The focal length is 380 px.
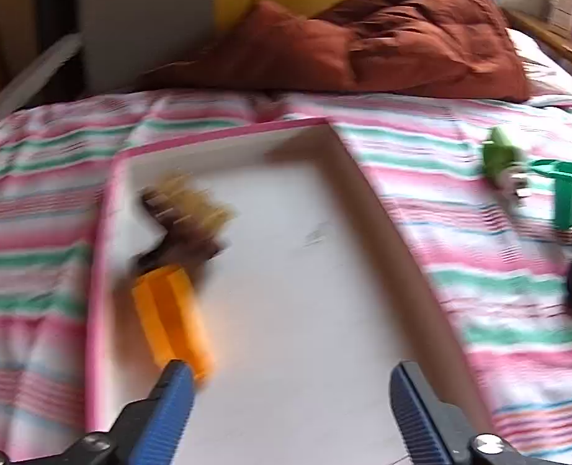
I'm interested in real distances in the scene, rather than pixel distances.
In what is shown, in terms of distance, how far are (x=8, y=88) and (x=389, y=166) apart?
769mm

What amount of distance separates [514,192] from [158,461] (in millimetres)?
332

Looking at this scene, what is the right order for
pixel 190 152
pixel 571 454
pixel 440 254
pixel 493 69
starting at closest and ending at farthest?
pixel 571 454
pixel 440 254
pixel 190 152
pixel 493 69

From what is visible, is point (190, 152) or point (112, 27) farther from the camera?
point (112, 27)

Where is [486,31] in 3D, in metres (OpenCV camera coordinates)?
(0.299, -0.311, 0.462)

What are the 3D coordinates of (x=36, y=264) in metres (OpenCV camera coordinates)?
(-0.199, 0.022, 0.258)

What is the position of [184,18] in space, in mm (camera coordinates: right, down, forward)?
(-250, -534, 819)

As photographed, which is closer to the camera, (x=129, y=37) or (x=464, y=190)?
(x=464, y=190)

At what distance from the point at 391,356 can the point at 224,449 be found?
0.105 meters

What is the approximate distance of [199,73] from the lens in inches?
16.33

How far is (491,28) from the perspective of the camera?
466 mm

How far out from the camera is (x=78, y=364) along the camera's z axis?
0.200 metres

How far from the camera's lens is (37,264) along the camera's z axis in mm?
258

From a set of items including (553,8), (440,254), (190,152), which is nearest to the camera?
(440,254)

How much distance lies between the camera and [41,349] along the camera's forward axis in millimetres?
200

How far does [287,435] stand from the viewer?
6.80 inches

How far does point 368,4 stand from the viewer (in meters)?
0.573

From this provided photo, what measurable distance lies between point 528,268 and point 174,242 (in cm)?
25.8

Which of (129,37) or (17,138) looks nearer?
(17,138)

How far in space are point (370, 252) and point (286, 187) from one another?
89 millimetres

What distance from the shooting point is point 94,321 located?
0.187 m

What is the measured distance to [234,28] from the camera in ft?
1.235

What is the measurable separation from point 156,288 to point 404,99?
0.367m
